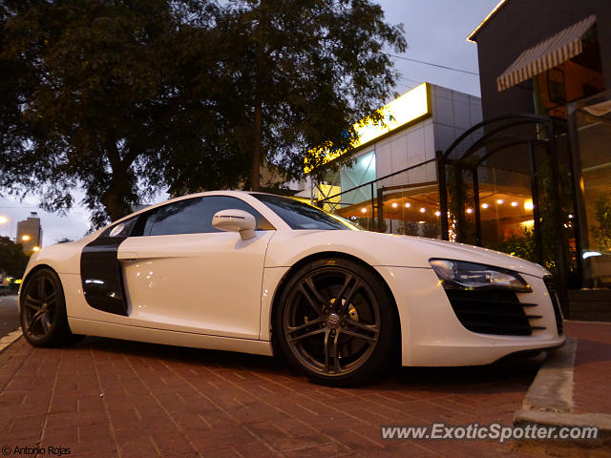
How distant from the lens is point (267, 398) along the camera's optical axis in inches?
98.6

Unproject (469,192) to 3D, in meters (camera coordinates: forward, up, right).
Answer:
(10.79, 0.86, 3.81)

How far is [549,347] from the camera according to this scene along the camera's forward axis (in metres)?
2.66

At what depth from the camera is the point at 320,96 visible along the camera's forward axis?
30.1 feet

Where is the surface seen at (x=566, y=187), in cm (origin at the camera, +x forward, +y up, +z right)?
(880, 79, 496)

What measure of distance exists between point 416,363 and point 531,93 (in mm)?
15294

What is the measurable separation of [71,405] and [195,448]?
1.01 metres

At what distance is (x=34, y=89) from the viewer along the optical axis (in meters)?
9.52

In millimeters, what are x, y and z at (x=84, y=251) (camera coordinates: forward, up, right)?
(4156, -201, -1981)

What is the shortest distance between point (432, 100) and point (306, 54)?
1232cm

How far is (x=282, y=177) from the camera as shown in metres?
10.8

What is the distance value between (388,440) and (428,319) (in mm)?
803

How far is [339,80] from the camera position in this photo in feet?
31.3

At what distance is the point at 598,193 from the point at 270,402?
7066 millimetres

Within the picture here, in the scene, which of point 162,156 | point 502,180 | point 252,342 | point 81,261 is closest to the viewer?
point 252,342

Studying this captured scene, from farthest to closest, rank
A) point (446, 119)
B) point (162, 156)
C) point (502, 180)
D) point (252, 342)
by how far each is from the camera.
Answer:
point (446, 119), point (502, 180), point (162, 156), point (252, 342)

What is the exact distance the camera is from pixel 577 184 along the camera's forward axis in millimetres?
7574

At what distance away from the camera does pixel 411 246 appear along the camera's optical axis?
8.83 feet

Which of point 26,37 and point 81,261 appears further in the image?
point 26,37

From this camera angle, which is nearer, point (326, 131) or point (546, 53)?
point (326, 131)

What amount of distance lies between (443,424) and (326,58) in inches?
335

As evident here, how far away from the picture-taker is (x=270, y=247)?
308cm

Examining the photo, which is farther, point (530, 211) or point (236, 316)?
point (530, 211)
